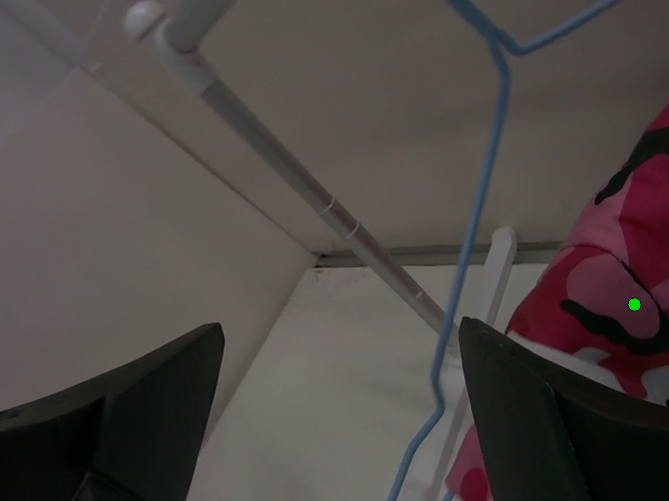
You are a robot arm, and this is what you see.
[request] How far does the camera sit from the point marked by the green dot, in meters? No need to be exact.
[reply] 0.22 m
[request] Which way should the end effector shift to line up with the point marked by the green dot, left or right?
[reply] Right
